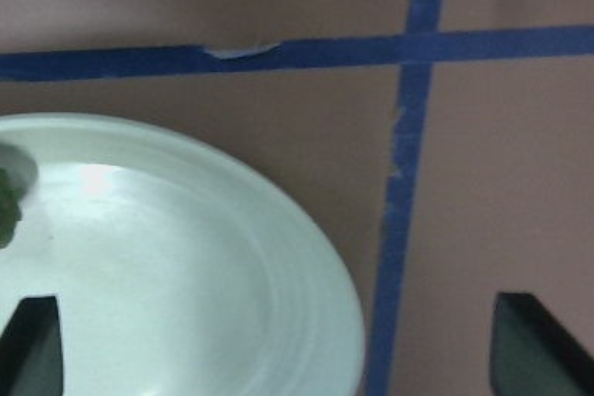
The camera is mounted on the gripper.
The plate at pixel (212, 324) sits 10.4 inches from the camera.
Taken left-right from the claw, the plate is located 0.7 inches to the left.
